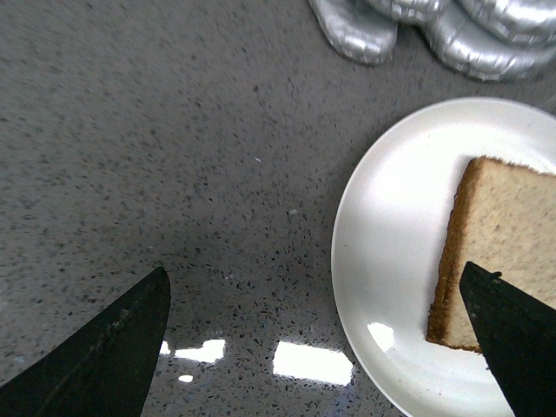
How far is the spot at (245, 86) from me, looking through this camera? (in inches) The depth is 8.1 in.
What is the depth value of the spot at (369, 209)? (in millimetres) The depth is 198 mm.
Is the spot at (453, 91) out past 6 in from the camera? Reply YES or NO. YES
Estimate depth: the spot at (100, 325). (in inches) Close to 2.9 in.
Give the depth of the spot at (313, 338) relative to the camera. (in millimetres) Looks like 186 mm.
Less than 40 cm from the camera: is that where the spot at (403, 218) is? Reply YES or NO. YES
